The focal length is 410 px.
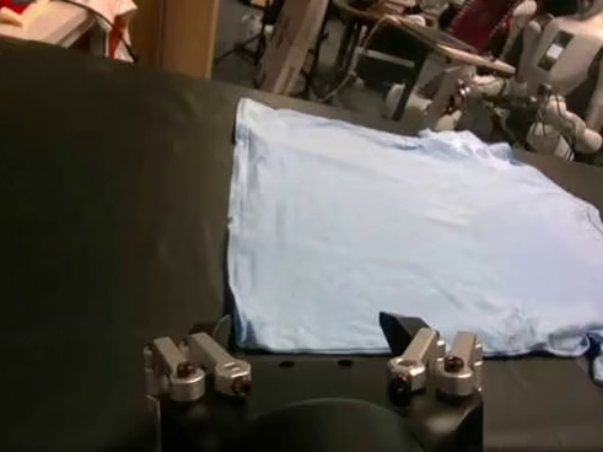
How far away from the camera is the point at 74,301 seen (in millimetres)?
275

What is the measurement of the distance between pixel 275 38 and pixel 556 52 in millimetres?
1797

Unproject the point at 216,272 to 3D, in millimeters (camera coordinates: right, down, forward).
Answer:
(-70, 38, 333)

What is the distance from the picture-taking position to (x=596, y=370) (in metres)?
0.351

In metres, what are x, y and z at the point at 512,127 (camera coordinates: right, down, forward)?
(1.080, -0.504, 2.076)

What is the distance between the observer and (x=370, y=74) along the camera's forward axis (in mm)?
3966

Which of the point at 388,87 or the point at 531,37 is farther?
the point at 388,87

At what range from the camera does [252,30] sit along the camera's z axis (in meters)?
3.659

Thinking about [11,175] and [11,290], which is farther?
[11,175]

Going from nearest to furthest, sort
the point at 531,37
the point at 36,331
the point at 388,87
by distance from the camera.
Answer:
the point at 36,331
the point at 531,37
the point at 388,87

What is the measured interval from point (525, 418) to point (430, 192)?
308 millimetres

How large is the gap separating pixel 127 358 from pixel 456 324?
266 millimetres

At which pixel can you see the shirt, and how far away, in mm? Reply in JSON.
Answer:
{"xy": [414, 232], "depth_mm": 455}

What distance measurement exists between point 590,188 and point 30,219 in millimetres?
851

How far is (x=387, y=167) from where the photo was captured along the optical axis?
0.570 meters

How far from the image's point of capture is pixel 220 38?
12.680 feet

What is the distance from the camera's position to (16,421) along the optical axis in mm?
210

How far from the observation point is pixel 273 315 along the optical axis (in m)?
0.308
